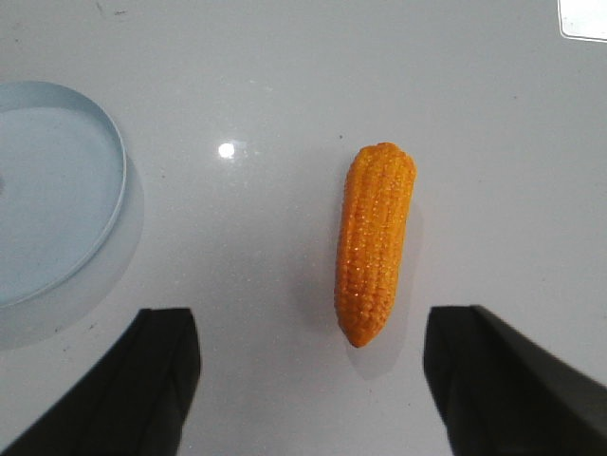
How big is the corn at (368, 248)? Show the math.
True size ≈ 13.5 cm
Opposite edges: (352, 344), (387, 143)
Size in pixels = √((387 - 352)² + (344 - 143)²) = 204 px
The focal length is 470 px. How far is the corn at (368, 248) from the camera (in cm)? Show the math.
Distance = focal length · true size / size in pixels = 470 · 13.5 / 204 = 31.1 cm
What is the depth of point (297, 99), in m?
0.38
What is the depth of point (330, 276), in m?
0.32
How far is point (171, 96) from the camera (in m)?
0.39
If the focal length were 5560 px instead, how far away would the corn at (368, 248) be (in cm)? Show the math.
Distance = focal length · true size / size in pixels = 5560 · 13.5 / 204 = 367.9 cm
